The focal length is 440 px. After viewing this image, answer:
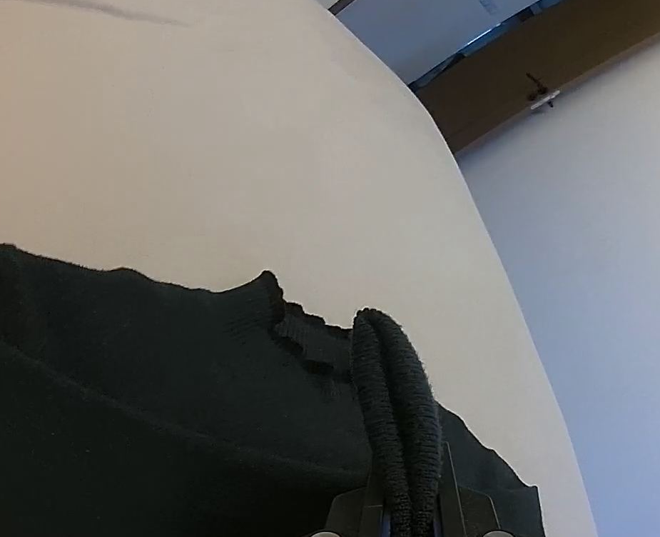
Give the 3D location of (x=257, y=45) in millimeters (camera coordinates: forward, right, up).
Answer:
(550, -110, 307)

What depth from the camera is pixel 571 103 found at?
1.99 meters

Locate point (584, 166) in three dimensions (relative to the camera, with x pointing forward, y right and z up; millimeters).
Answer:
(1763, 1127, 515)

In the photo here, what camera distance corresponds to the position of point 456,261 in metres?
0.64

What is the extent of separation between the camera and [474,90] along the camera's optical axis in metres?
2.42

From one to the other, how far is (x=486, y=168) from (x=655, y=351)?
131.3 cm

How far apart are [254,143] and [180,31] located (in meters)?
0.17

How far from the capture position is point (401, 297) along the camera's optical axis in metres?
0.44

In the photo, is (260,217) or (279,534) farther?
(260,217)

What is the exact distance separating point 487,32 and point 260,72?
3302 mm

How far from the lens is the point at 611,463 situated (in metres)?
1.14

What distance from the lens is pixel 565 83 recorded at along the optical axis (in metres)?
1.94

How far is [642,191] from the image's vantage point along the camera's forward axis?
4.897 feet

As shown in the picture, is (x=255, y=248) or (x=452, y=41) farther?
(x=452, y=41)

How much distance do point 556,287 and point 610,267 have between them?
0.24 metres

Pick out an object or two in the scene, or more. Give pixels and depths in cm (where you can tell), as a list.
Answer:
- dark green knitted garment (65, 453)
- white table (136, 132): 28.2 cm
- brown door (565, 68): 197.9 cm

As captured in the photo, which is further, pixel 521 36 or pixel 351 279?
pixel 521 36

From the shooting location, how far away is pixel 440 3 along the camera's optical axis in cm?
279.0
